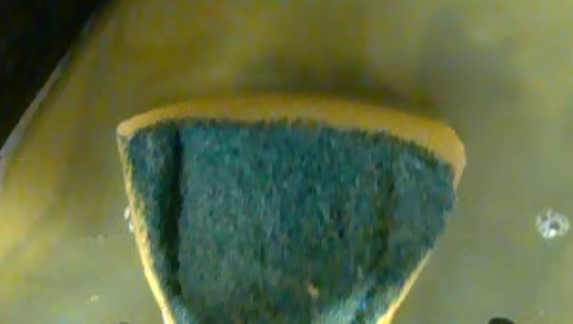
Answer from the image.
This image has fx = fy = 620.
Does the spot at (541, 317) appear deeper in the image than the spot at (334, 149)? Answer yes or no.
yes
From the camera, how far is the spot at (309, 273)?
approximately 0.086 m
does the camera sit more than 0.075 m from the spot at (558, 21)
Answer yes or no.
yes
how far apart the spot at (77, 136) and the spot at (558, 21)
approximately 0.091 m
